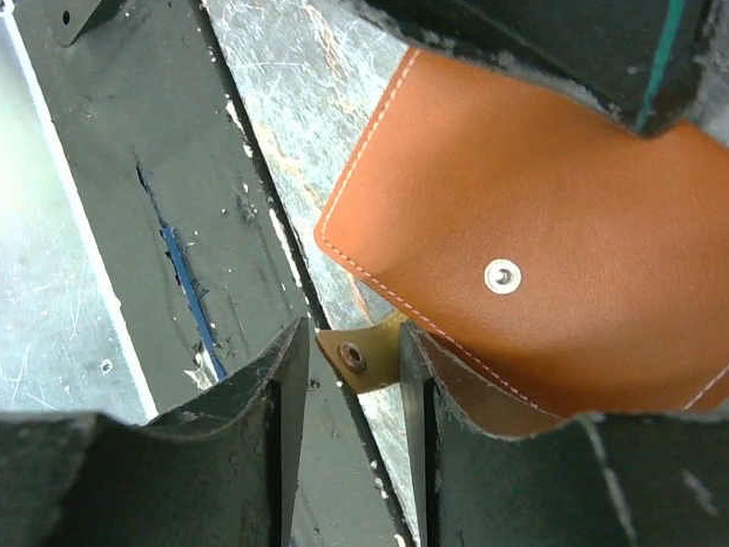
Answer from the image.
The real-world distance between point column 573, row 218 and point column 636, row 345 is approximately 32 mm.
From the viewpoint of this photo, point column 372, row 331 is 143 mm away.
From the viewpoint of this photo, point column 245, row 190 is 181 mm away.
